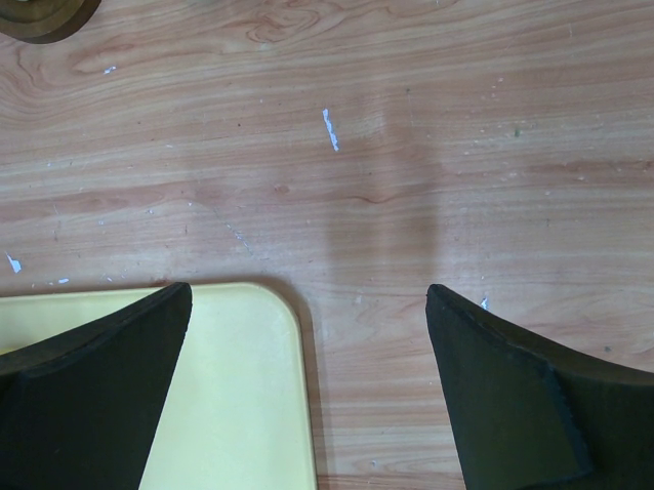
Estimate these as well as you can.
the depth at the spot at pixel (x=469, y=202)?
23.4 cm
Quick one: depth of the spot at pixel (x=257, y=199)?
25.5 cm
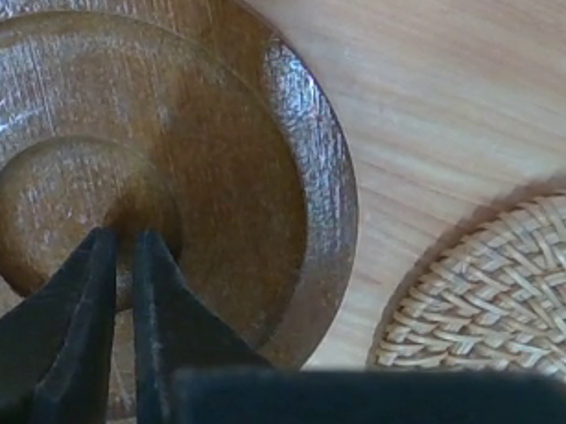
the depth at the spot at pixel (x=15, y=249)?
14.3 cm
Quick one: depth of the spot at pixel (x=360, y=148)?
15.1 cm
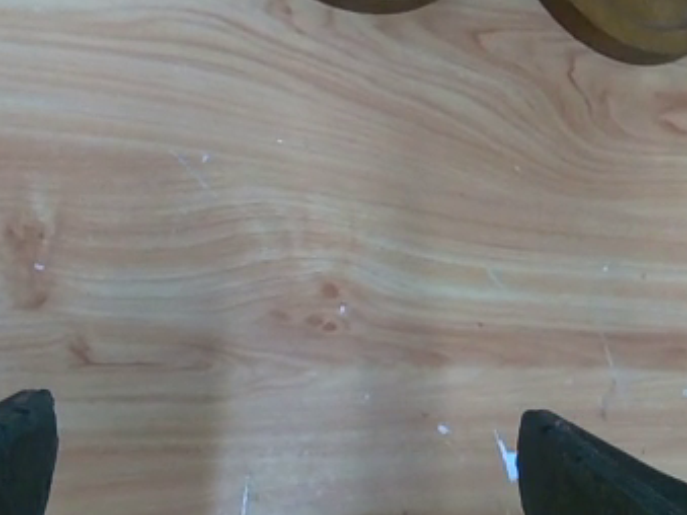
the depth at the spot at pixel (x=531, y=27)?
30.1 cm
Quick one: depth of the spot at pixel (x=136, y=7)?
24.3 cm
